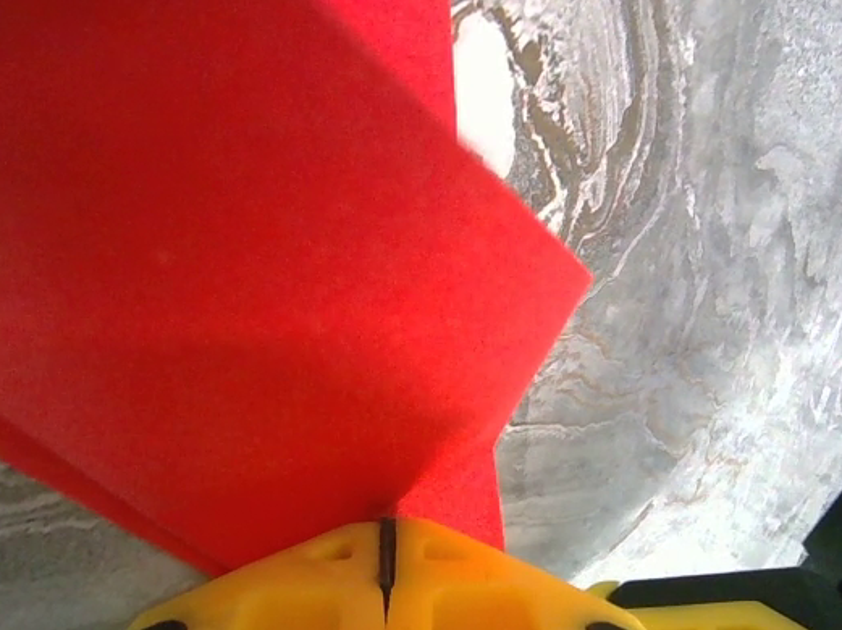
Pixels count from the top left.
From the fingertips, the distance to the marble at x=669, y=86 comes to 9.1 centimeters.
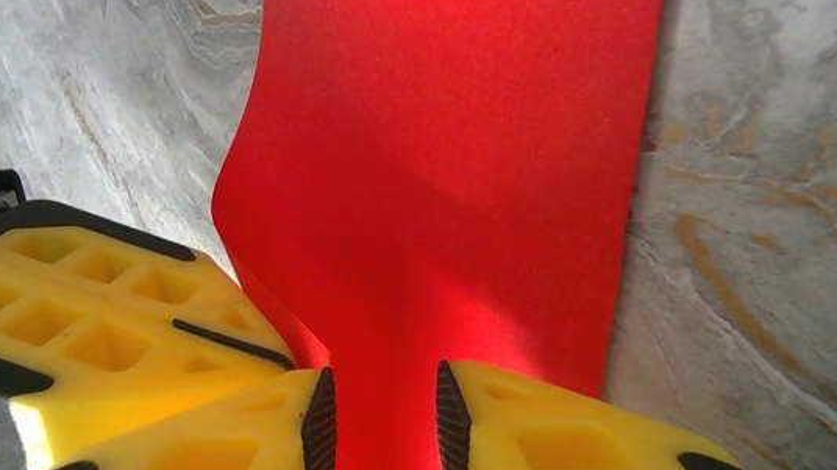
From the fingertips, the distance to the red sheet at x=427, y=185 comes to 3.7 centimeters.
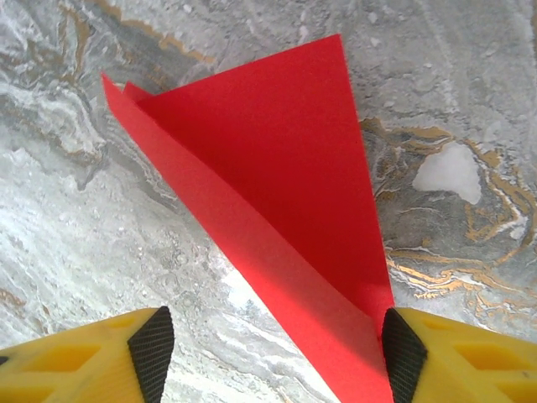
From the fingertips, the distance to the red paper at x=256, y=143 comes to 5.7 centimeters.
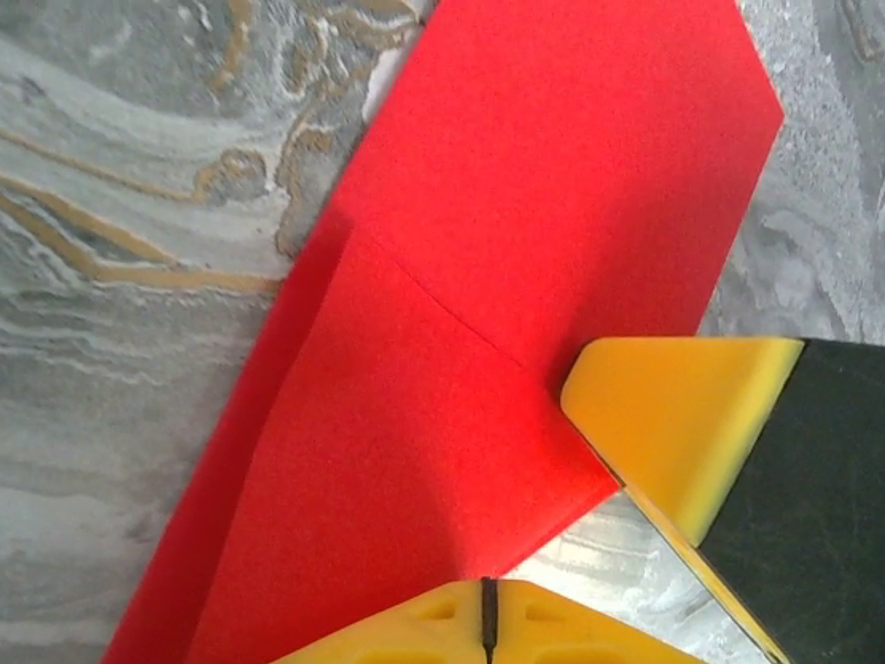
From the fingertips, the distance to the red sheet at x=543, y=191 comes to 7.5 centimeters.
